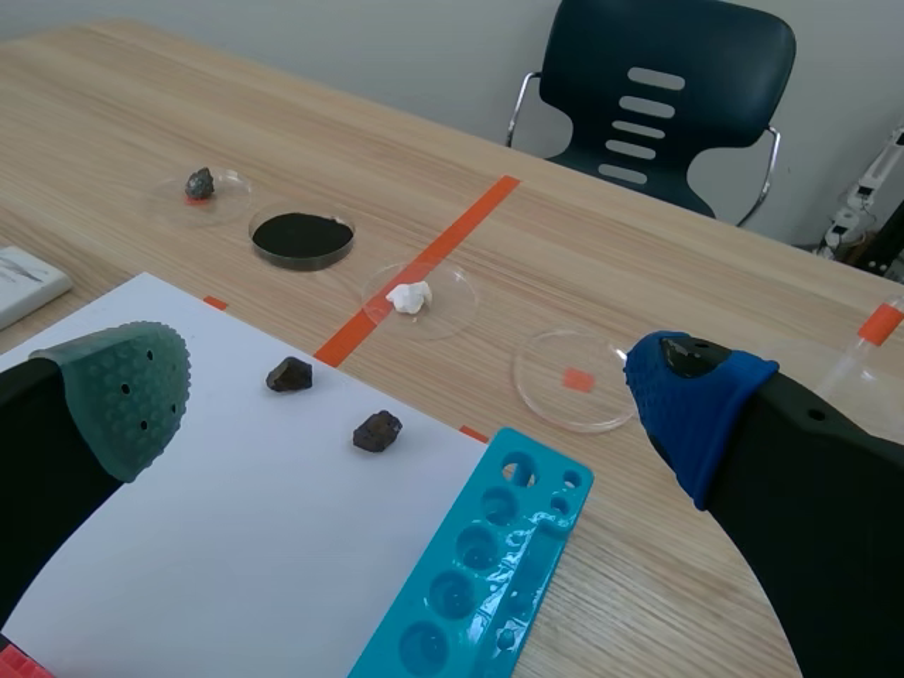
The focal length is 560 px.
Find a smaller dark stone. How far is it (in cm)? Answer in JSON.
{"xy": [377, 431], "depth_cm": 32.7}
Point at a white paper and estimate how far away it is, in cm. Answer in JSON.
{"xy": [259, 551], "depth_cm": 28.7}
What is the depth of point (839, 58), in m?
1.38
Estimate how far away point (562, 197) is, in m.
0.58
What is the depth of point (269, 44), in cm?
137.4
